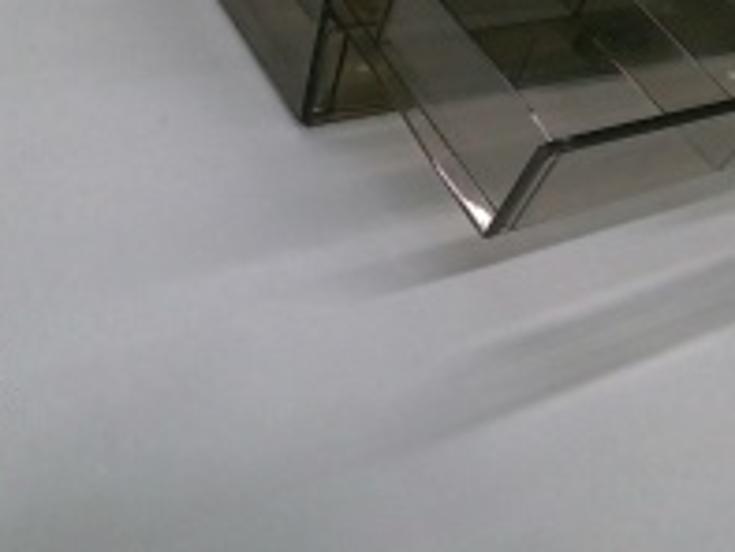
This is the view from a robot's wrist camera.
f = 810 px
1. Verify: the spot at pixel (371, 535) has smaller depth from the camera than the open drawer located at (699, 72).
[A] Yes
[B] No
[A] Yes
